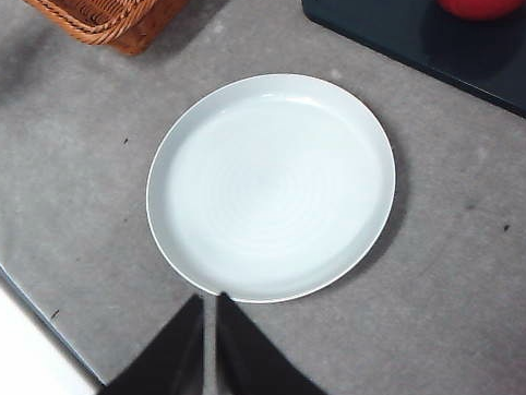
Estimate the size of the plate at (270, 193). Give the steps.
True size ≈ 18.3 cm
Edge pixels: (146, 188), (394, 188)
Size in pixels = 394 - 146 = 248 px
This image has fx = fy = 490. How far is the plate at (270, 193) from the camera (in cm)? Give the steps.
Depth = focal length * true size / size in pixels = 490 * 18.3 / 248 = 36.2 cm
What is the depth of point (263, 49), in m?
0.434
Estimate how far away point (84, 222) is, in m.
0.417
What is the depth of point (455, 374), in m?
0.294
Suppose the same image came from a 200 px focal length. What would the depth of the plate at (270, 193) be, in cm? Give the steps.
Depth = focal length * true size / size in pixels = 200 * 18.3 / 248 = 14.8 cm
